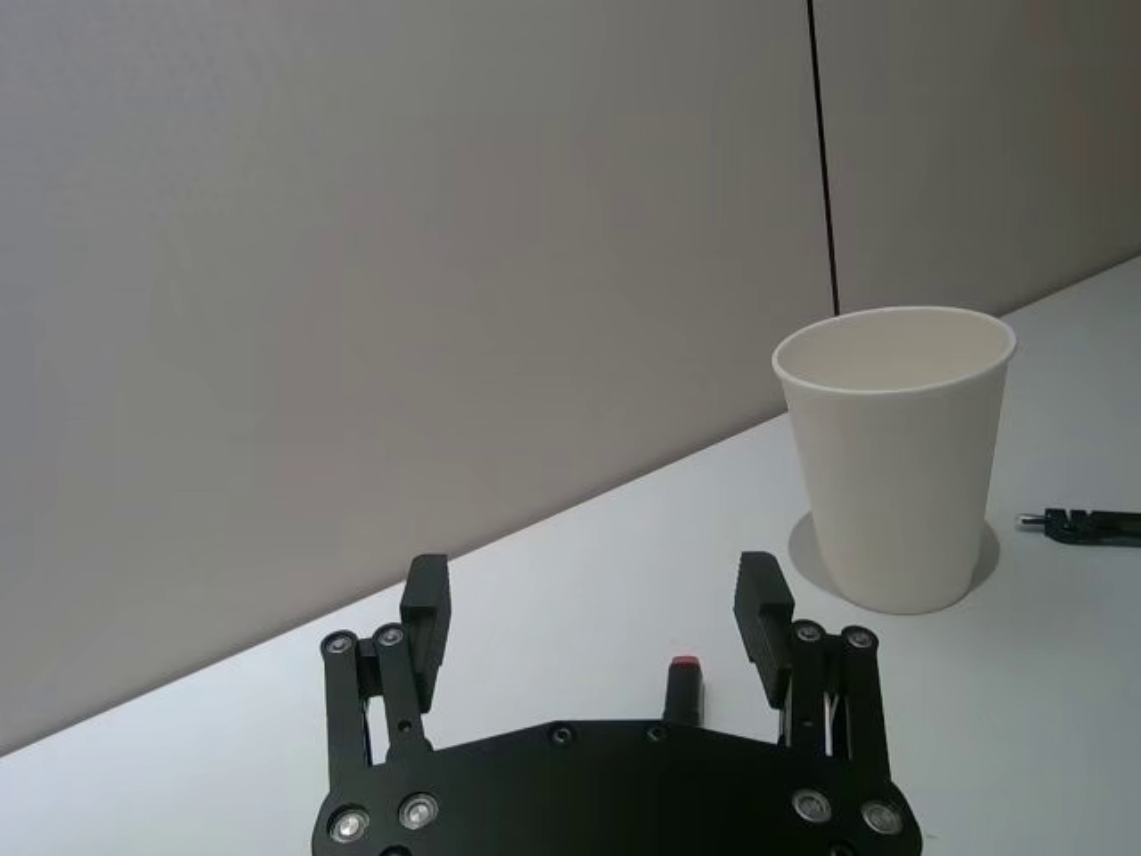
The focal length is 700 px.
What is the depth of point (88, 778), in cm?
32.7
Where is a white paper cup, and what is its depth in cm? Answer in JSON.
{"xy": [894, 427], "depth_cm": 25.1}
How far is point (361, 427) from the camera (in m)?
0.380
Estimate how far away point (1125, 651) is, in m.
0.258
